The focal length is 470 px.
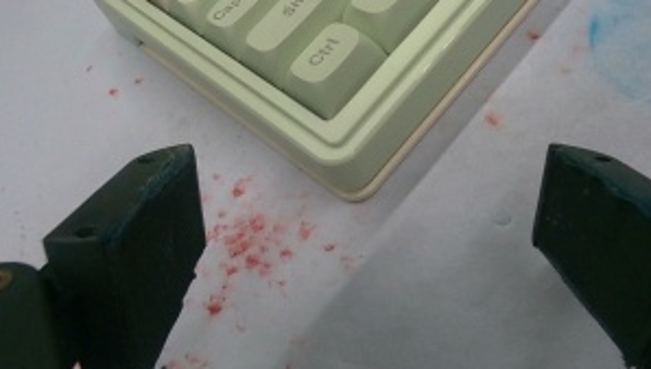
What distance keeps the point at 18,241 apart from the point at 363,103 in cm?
13.9

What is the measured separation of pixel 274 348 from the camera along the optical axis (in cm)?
12.1

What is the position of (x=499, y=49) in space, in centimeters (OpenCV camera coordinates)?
(5.0, -3.9, 13.5)

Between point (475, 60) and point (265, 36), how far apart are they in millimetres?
57

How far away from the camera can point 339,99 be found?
0.118 meters

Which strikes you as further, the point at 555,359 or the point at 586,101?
the point at 586,101

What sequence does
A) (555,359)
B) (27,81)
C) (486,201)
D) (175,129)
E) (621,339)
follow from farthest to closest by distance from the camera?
(27,81), (175,129), (486,201), (555,359), (621,339)

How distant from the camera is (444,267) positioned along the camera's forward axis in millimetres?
114

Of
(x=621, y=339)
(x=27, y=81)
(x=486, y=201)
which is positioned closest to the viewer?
(x=621, y=339)

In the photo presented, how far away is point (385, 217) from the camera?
12.6 cm

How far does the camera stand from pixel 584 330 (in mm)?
97

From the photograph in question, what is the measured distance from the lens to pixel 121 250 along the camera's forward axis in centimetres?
7.3

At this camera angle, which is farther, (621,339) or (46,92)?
(46,92)

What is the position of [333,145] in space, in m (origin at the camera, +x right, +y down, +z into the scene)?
(0.002, -0.010, 0.116)

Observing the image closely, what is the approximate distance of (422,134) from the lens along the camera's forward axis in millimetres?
130

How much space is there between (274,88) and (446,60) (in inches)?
1.80

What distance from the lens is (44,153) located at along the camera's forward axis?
0.627 ft

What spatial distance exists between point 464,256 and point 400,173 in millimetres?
29

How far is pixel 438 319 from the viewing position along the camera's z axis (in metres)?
0.109

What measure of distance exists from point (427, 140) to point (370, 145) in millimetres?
22

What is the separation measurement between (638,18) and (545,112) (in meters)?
0.037

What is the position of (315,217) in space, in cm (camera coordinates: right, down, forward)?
(-0.3, 0.9, 13.3)

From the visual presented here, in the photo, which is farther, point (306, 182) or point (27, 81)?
point (27, 81)
